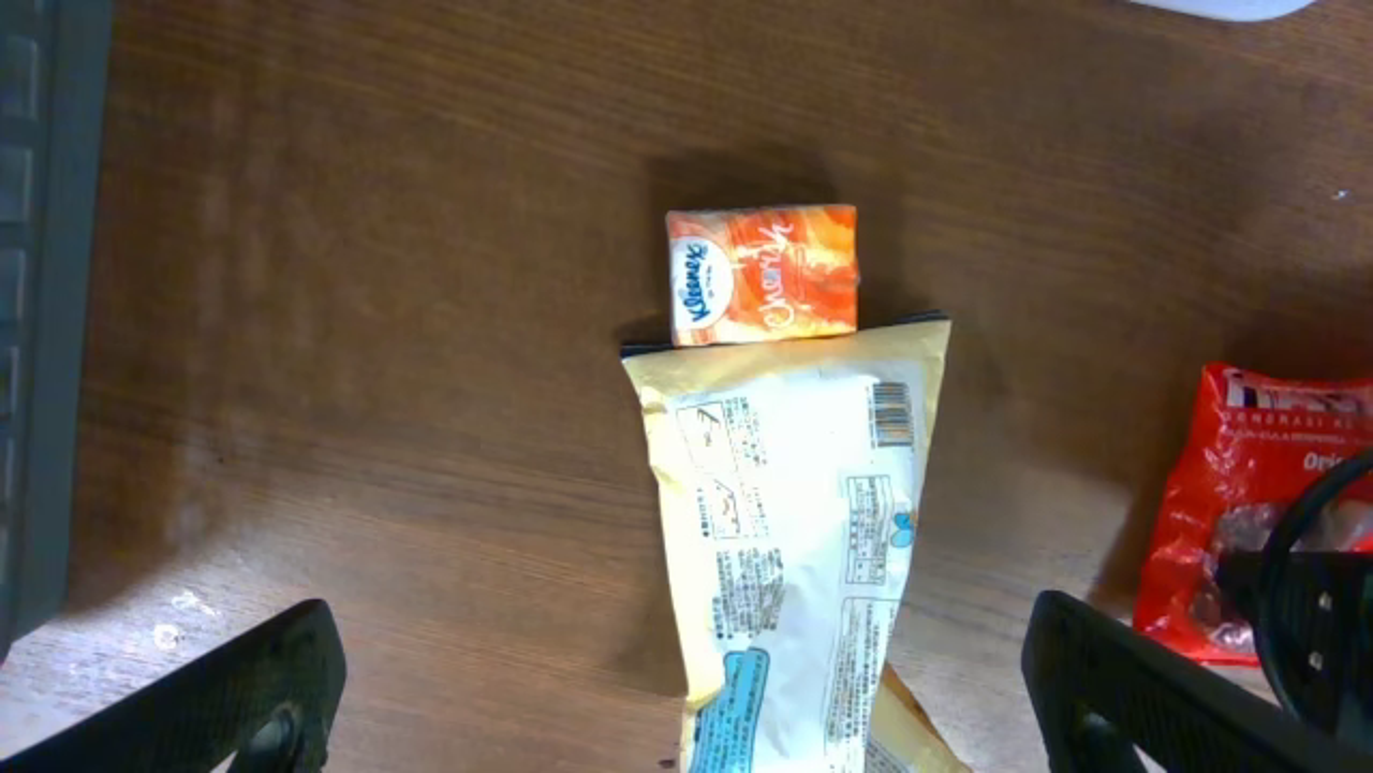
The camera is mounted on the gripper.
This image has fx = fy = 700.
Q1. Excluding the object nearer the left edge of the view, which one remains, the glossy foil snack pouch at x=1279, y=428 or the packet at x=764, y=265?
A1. The glossy foil snack pouch.

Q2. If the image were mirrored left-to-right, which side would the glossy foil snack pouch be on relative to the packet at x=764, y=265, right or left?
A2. Left.

